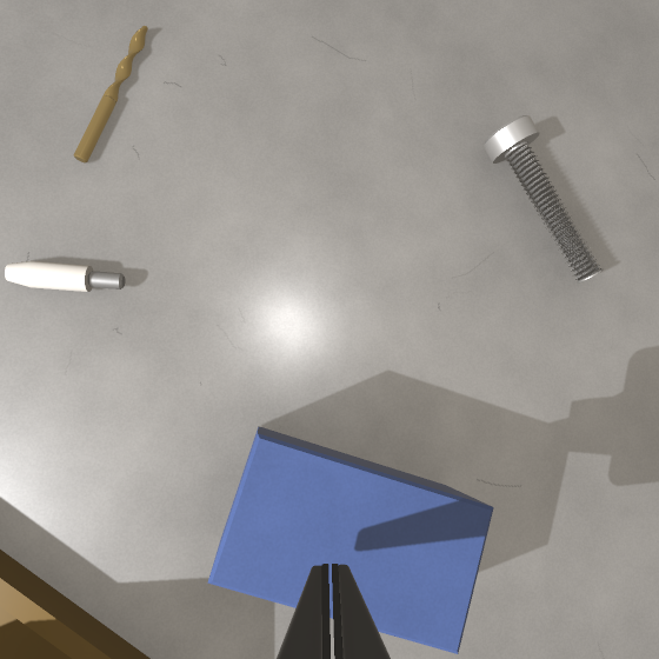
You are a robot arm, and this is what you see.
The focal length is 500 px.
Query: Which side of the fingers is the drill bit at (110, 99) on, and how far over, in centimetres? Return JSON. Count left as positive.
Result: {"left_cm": 7.7}
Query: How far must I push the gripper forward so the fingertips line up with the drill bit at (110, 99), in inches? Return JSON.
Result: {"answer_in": 3.0}
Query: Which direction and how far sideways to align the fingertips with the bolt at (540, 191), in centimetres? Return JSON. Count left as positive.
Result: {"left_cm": -7.9}
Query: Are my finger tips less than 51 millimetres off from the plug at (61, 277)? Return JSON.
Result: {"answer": false}
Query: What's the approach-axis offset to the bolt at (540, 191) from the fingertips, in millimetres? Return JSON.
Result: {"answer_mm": 78}
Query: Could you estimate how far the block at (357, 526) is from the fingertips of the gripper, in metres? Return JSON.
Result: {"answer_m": 0.016}
